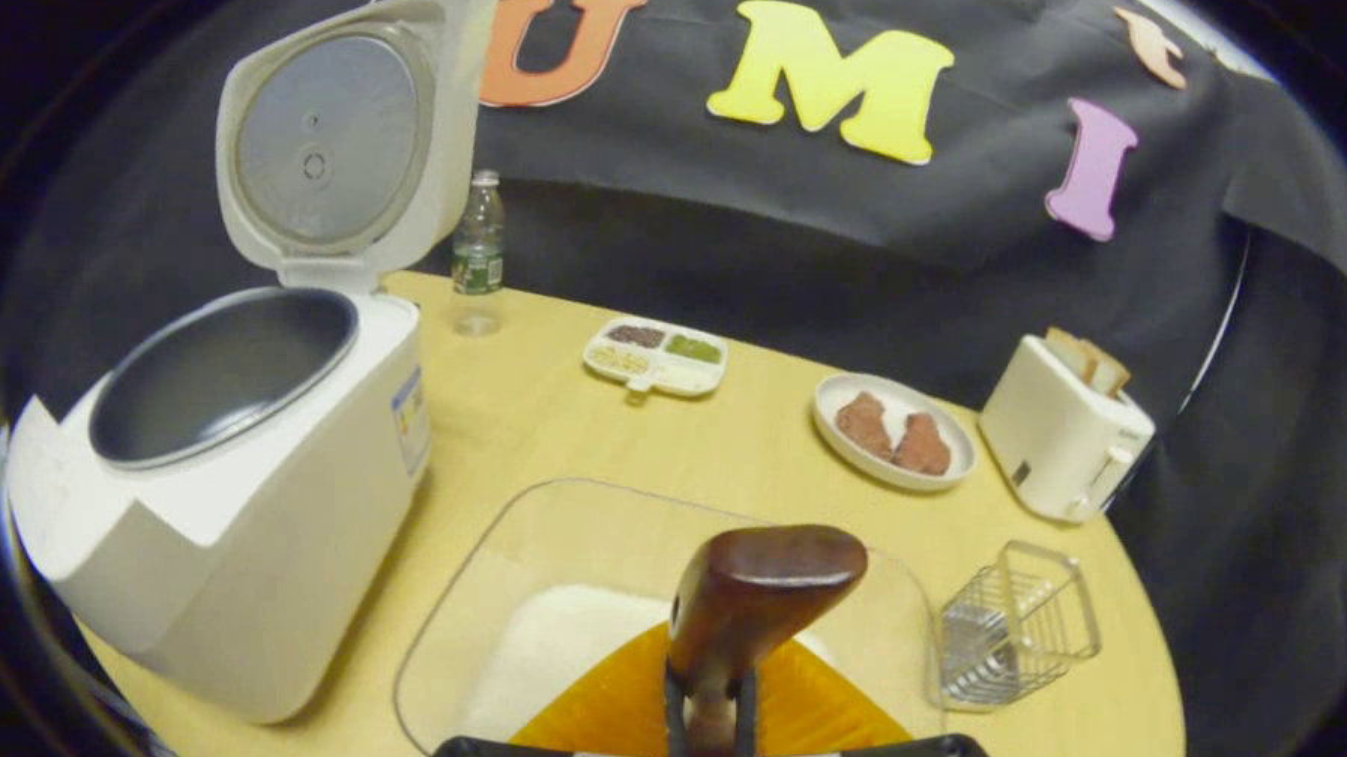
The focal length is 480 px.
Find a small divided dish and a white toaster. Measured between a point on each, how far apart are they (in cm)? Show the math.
Small divided dish: pixel (644, 353), depth ≈ 55.5 cm
White toaster: pixel (1065, 431), depth ≈ 40.6 cm
Difference in the image plane ≈ 46.5 cm
Depth difference = 55.5 − 40.6 = 14.9 cm
Straight-line distance = √(difference in the image plane² + depth difference²) = √(46.5² + 14.9²) = 48.8 cm
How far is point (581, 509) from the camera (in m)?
0.328
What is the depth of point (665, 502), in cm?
35.9
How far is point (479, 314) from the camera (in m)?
0.519
